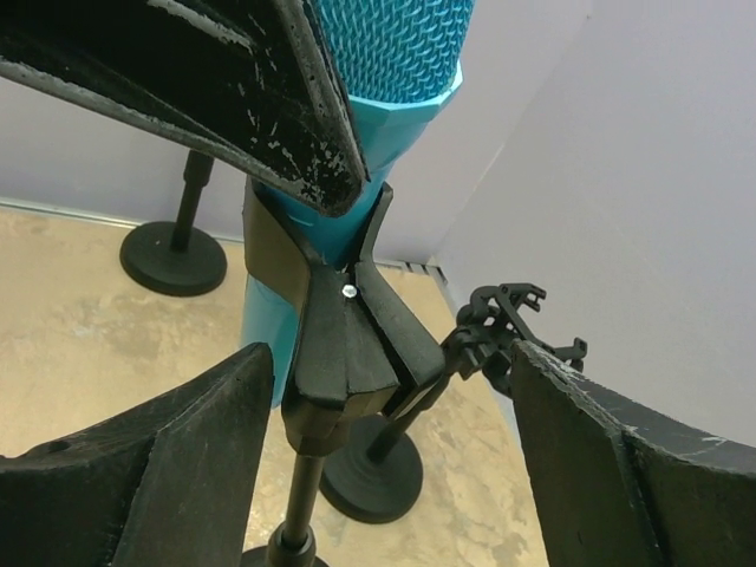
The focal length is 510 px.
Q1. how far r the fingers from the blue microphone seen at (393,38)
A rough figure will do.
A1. About 9 centimetres.

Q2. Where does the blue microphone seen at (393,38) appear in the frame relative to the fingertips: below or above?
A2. Above.

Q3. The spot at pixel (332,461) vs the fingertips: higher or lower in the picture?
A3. Lower.

